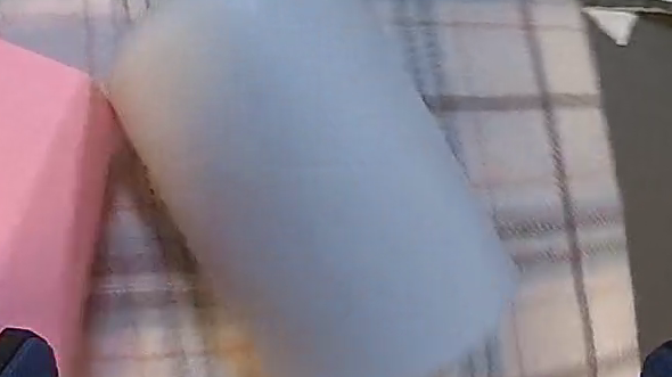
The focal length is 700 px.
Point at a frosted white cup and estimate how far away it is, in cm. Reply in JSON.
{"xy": [297, 158], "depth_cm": 14.6}
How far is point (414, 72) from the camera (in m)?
0.23
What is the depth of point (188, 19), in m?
0.15
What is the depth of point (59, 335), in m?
0.14
